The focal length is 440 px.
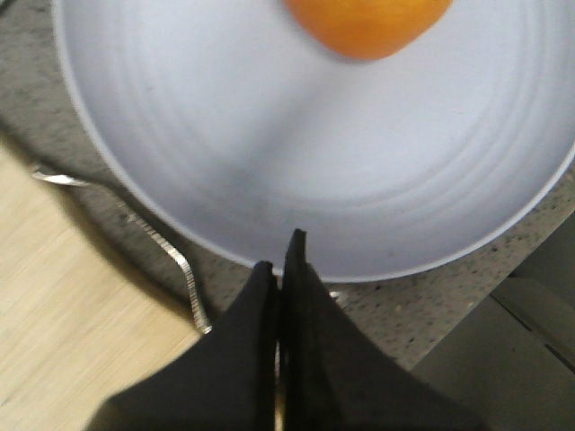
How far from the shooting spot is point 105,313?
20.3 cm

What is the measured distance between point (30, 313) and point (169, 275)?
0.063 meters

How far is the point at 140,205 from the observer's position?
0.211 metres

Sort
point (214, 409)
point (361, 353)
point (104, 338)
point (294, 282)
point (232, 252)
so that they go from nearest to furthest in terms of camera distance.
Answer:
point (214, 409) → point (361, 353) → point (294, 282) → point (232, 252) → point (104, 338)

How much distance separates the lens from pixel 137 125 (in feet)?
0.649

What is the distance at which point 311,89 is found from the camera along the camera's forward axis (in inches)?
8.24

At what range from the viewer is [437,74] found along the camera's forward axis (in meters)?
0.208

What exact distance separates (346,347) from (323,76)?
0.507ft

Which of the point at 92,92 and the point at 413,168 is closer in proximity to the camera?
the point at 92,92

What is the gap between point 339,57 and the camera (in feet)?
0.685

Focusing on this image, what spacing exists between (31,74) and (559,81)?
0.819ft

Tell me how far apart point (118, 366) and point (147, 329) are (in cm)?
2.2

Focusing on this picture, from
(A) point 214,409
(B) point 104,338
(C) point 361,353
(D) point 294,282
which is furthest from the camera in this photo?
(B) point 104,338

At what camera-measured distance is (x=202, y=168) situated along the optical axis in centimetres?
21.0

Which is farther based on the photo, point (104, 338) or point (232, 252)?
point (104, 338)

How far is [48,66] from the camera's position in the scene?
0.213 m

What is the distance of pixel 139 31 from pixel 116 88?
1.34 inches

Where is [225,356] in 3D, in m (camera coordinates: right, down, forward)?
(-0.010, 0.027, 0.073)

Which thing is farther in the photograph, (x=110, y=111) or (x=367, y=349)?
(x=110, y=111)

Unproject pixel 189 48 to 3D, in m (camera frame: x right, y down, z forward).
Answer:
(-0.047, -0.070, 0.210)

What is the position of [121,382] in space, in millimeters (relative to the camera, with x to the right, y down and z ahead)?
(-77, 87, 205)

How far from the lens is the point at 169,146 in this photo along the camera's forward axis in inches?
8.18

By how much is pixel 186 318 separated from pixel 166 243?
3.6 cm
